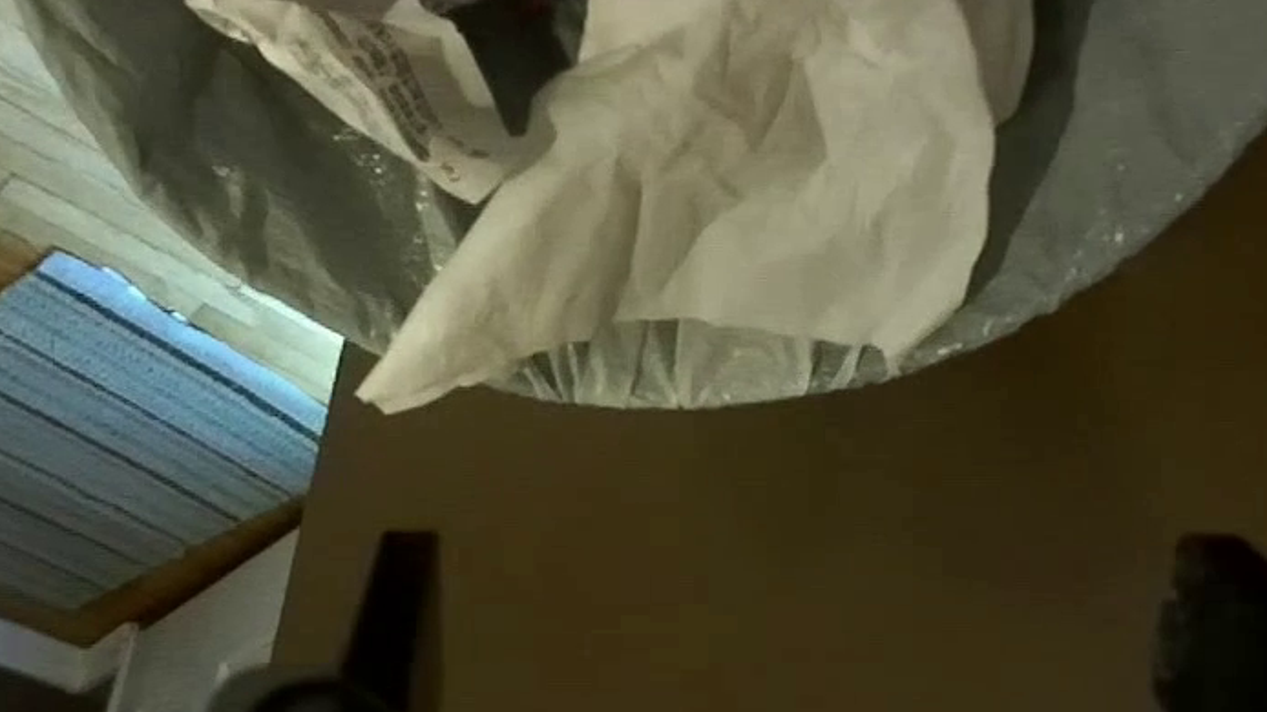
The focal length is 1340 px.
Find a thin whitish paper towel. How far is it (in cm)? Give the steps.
Pixel: (747, 190)
Endpoints: (557, 78), (971, 266)
Apparent span = sqrt((971 - 557)^2 + (266 - 78)^2) = 455 px
Physical span ≈ 11.4 cm
Distance from the camera = focal length * physical span / apparent span = 1340 * 11.4 / 455 = 33.6 cm
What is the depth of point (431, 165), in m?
0.315
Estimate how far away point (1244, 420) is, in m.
0.513
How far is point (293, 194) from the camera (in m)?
0.364
